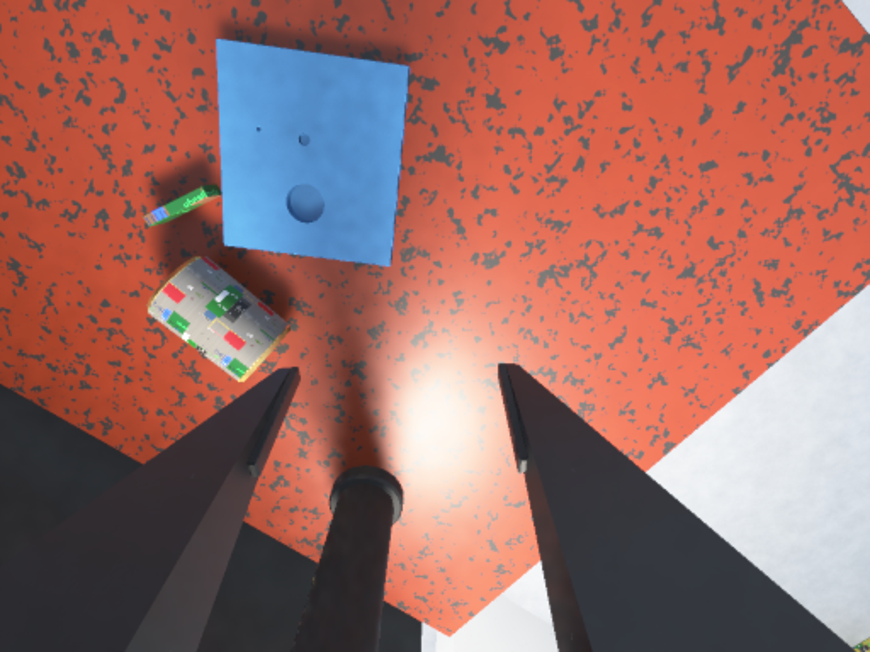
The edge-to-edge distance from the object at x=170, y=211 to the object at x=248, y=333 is 41 millimetres.
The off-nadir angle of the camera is 21°.
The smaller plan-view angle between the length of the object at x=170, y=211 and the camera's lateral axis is 24°.
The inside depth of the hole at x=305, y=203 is 13 millimetres.
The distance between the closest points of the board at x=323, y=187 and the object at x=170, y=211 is 6 millimetres.
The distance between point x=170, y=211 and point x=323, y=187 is 141 millimetres.
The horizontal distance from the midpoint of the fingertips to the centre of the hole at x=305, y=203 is 118 millimetres.
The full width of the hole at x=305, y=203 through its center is 36 millimetres.
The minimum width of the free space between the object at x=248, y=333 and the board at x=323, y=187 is 19 millimetres.
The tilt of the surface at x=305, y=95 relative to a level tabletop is 0°.
